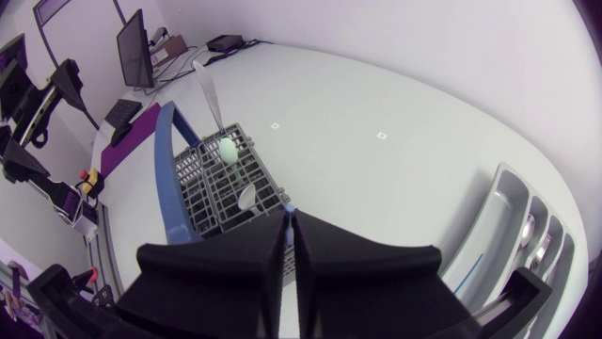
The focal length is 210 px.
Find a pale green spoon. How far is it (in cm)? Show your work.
Pixel: (228, 149)
Edges: (222, 138), (239, 180)
Size in the image = √((239 − 222)² + (180 − 138)²) = 45 px
Actual size ≈ 5.6 cm
Depth = focal length × actual size / size in the image = 210 × 5.6 / 45 = 26.1 cm
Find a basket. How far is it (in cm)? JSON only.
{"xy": [214, 192], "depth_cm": 24.0}
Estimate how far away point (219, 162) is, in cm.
27.1
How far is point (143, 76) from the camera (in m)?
0.764
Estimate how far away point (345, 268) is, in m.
0.039
